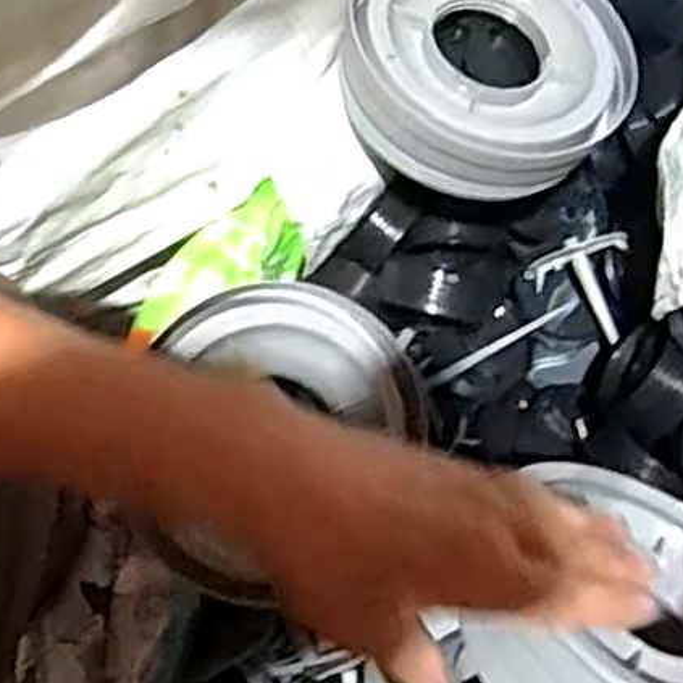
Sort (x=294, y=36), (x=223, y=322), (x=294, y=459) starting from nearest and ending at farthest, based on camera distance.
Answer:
(x=294, y=459) < (x=223, y=322) < (x=294, y=36)

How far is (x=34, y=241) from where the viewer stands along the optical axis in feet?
1.788

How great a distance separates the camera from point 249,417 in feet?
1.063

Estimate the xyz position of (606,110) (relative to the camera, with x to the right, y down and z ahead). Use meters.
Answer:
(0.141, -0.124, 0.529)

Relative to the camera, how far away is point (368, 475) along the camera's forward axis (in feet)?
1.081

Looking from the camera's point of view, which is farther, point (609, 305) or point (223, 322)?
point (609, 305)

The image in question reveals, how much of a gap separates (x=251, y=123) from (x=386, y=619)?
0.337m

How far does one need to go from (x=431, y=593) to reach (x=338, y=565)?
1.36 inches

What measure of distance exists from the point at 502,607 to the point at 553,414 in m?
0.314

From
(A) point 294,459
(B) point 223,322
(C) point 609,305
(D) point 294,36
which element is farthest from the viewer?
(C) point 609,305

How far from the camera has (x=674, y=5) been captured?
663 mm

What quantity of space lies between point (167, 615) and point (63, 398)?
273 mm

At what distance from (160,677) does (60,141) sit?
0.965 ft

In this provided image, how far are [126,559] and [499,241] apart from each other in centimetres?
33.0

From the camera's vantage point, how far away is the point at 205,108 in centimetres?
56.3

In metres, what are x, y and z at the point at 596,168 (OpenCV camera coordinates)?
(0.171, -0.116, 0.666)

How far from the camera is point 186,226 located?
611 mm

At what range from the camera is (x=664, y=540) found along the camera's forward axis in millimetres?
512

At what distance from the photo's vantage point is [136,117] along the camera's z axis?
54.0cm

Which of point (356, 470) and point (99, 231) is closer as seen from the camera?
point (356, 470)

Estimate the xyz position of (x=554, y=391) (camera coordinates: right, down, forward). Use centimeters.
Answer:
(13.9, 3.2, 65.8)

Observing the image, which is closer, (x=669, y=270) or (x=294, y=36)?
(x=669, y=270)

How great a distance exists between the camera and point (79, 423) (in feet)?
1.045
